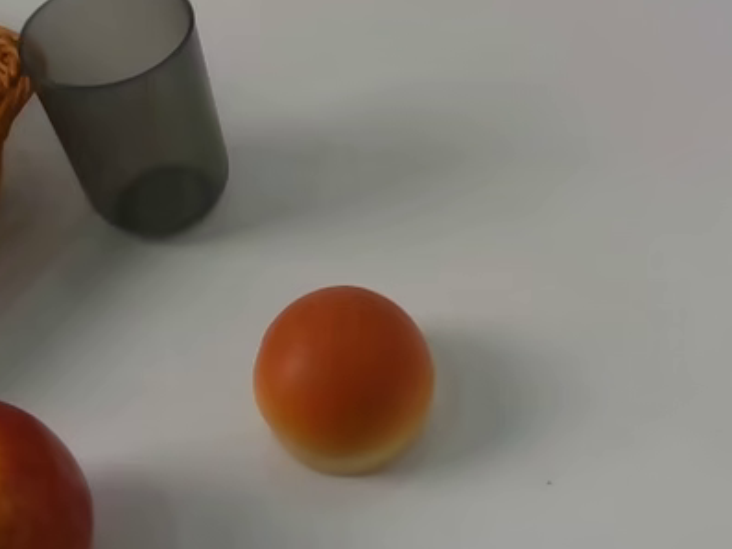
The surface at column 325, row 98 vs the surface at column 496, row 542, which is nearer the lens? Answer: It's the surface at column 496, row 542.
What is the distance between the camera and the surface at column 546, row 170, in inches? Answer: It's about 20.2 inches away.
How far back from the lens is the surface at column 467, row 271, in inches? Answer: Roughly 18.8 inches from the viewpoint.
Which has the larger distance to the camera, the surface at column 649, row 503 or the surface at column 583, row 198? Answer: The more distant is the surface at column 583, row 198.
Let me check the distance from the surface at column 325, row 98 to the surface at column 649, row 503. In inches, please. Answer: 10.0 inches or so.
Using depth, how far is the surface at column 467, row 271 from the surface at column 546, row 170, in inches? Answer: Estimated: 2.7 inches.
